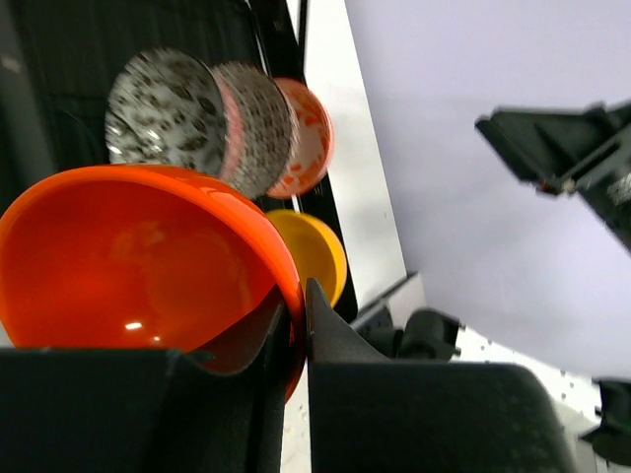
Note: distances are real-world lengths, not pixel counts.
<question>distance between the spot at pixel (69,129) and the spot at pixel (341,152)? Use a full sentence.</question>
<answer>The spot at pixel (69,129) and the spot at pixel (341,152) sit about 46.4 cm from each other.</answer>
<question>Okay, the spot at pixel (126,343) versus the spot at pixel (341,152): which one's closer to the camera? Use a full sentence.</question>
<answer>The nearer to the camera, of the spot at pixel (126,343) and the spot at pixel (341,152), is the spot at pixel (126,343).</answer>
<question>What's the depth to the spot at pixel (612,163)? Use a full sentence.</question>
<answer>The estimated depth of the spot at pixel (612,163) from the camera is 30.8 cm.</answer>
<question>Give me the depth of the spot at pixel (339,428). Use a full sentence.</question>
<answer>The distance between the lens and the spot at pixel (339,428) is 3.1 cm.</answer>
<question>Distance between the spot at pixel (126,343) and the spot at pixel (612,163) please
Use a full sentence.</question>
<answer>Between the spot at pixel (126,343) and the spot at pixel (612,163), the distance is 36.8 cm.</answer>
